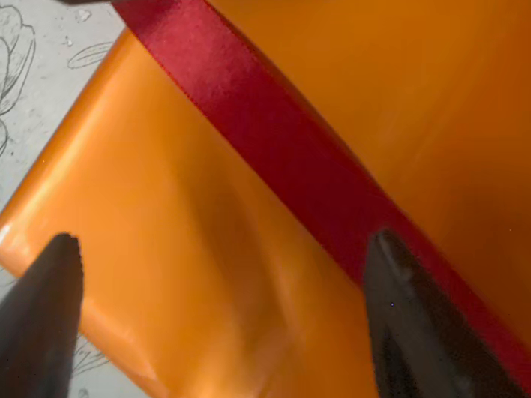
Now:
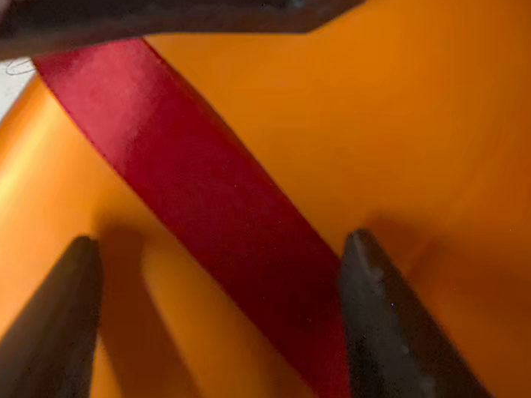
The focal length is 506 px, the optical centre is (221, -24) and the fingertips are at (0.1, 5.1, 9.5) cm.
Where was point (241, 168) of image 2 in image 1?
[288, 99]
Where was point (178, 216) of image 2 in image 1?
[242, 139]
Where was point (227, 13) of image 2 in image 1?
out of view
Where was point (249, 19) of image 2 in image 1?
out of view
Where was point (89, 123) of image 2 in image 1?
[165, 61]
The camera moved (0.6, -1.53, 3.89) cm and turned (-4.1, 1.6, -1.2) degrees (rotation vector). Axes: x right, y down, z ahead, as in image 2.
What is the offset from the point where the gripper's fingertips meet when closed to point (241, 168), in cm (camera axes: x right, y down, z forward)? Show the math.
In image 1: (288, 99)
Lens distortion: small
Corrected for the turn = (288, 99) rotated by (4.1, -1.6, 1.2) degrees = (271, 62)
Parallax in y = 62 - 168 = -106 px
Pixels from centre = 62 - (-24) = 86 px
Depth = (focal length * move down - pixels from centre * move ahead) / parallax = (506 * (-1.53) - 86 * 3.89) / (-106) = (-774.18 - 334.54) / (-106) = -1108.72 / (-106) = 10.5 cm
Right of the camera ~ 0.4 cm
Down from the camera ~ 3.7 cm
Offset = (right, down, depth) - fingertips = (0.4, 3.7, 10.5) - (0.1, 5.1, 9.5) = (0.3, -1.4, 1.0) cm
Between the fingers? maybe
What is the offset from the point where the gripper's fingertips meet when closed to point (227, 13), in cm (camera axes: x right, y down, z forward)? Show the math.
In image 1: out of view, so can't triangulate
Depth ~ 8.2 cm
Right of the camera = (x - centre x) * depth / focal length = (227 - 221) * 8.2 / 506 = 0.1 cm
Down from the camera = (y - centre y) * depth / focal length = (13 - (-24)) * 8.2 / 506 = 0.6 cm
Offset = (right, down, depth) - fingertips = (0.1, 0.6, 8.2) - (0.1, 5.1, 9.5) = (0.0, -4.5, -1.3) cm
Between the fingers? no
